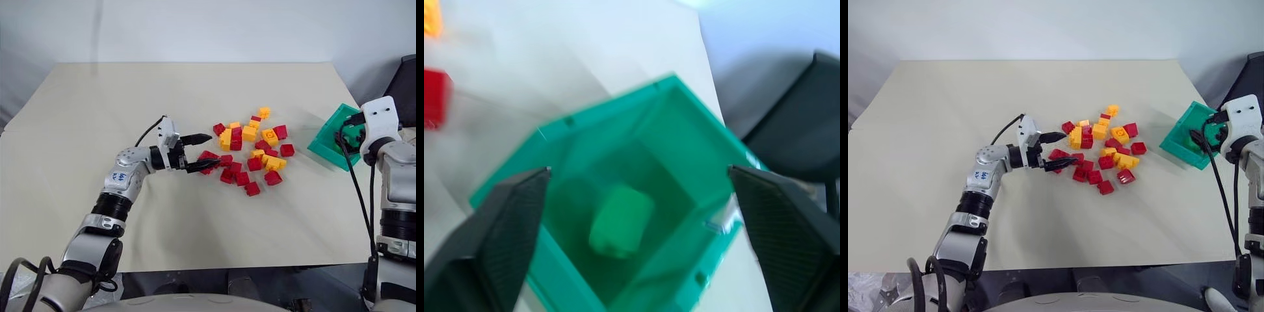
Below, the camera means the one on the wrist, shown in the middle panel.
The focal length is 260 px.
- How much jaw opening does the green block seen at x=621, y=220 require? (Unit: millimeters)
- 42 millimeters.
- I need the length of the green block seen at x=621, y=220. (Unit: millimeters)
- 60 millimeters.
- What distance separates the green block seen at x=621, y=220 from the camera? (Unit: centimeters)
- 21.0 centimeters.
